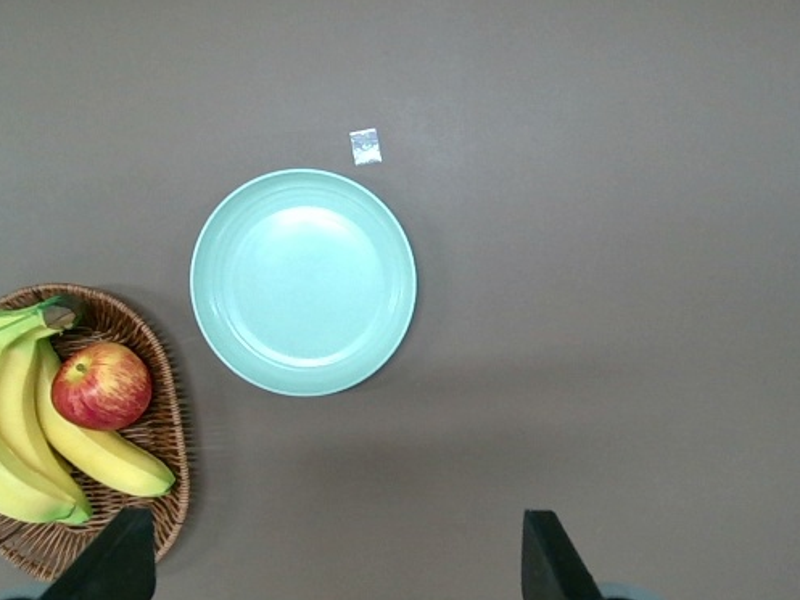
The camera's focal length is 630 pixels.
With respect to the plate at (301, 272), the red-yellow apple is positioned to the left in the frame.
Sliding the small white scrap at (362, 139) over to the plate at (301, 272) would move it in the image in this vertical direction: down.
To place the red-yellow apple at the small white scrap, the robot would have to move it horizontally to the right in the image.
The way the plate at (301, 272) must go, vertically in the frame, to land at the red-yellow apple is down.
